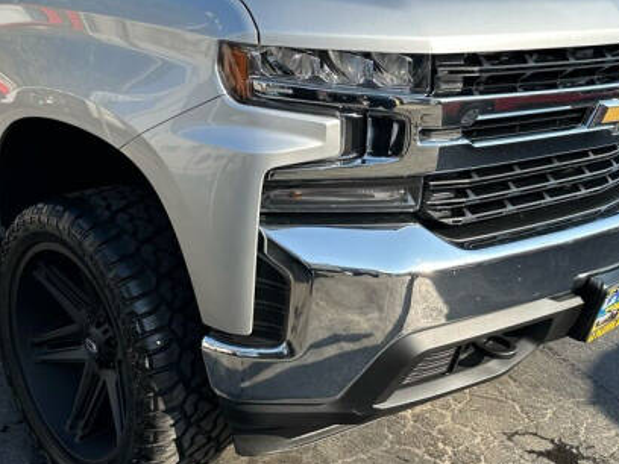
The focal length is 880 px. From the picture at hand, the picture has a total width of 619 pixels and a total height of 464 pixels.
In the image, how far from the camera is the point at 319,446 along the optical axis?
2.83 metres

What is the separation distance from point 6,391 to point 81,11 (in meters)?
1.51

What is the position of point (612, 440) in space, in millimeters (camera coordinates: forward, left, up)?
(2968, -957, -660)

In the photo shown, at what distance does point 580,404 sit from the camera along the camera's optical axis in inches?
125

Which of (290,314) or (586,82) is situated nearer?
(290,314)

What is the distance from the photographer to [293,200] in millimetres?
1851

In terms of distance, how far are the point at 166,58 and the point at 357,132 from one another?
1.54 feet

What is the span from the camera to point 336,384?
194 cm

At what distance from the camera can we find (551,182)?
222 cm

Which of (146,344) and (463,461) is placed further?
(463,461)

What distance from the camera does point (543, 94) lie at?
6.85 feet

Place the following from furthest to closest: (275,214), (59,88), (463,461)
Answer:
(463,461)
(59,88)
(275,214)

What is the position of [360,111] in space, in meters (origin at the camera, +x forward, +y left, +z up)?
(1.85, -0.10, 0.25)

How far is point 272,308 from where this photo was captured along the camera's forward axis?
1.88 m

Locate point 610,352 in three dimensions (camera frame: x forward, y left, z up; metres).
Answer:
(3.56, -1.15, -0.46)

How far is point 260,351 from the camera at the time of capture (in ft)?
6.30

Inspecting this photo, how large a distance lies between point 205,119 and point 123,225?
0.43 metres

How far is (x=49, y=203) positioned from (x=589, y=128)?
1397 millimetres

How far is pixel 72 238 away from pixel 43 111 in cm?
37

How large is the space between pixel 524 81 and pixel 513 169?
207mm

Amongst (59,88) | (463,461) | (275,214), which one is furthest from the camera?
(463,461)

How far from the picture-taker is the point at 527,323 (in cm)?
212
